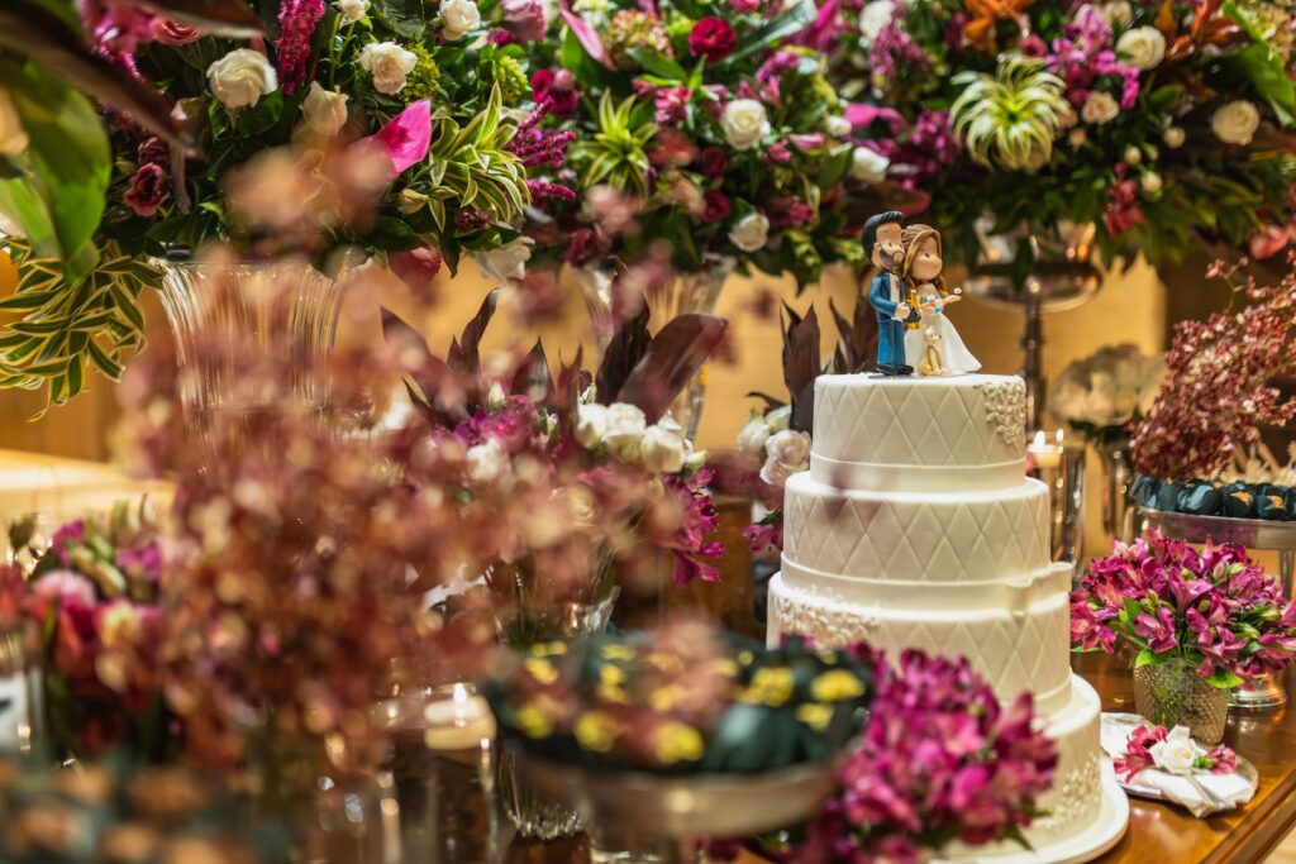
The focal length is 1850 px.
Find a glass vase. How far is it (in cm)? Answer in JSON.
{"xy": [510, 777], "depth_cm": 152.6}
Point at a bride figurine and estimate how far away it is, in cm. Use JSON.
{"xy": [932, 308], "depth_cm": 169.1}
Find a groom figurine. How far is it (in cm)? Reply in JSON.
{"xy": [887, 290], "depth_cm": 170.6}
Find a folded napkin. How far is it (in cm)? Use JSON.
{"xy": [1177, 786], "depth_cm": 168.2}
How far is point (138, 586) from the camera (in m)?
1.283
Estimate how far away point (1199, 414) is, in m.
2.103
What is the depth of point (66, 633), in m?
1.227
